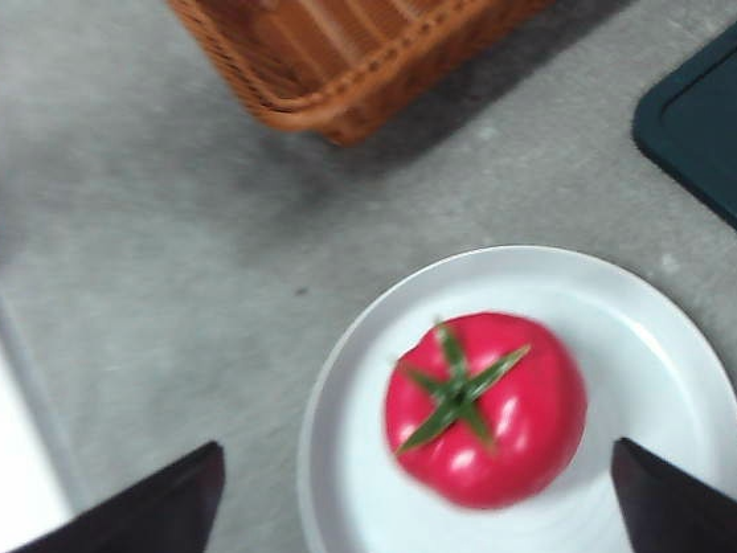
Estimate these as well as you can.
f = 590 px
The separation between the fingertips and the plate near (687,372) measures 176 mm.
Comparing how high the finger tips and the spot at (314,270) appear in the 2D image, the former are lower.
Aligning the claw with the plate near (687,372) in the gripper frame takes 115 mm right and 43 mm down.
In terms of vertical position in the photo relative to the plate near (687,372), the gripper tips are further down.
